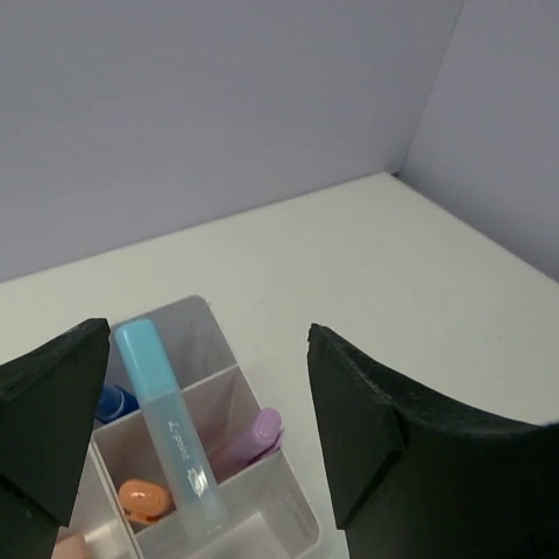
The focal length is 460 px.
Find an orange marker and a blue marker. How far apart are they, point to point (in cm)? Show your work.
Orange marker: at (144, 500), depth ≈ 21.5 cm
Blue marker: at (175, 439), depth ≈ 23.5 cm
Difference across the image ≈ 2.5 cm
Depth difference = 23.5 − 21.5 = 2.0 cm
Distance = √(difference across the image² + depth difference²) = √(2.5² + 2.0²) = 3.2 cm
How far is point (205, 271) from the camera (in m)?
0.51
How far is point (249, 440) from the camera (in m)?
0.25
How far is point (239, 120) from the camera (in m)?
0.50
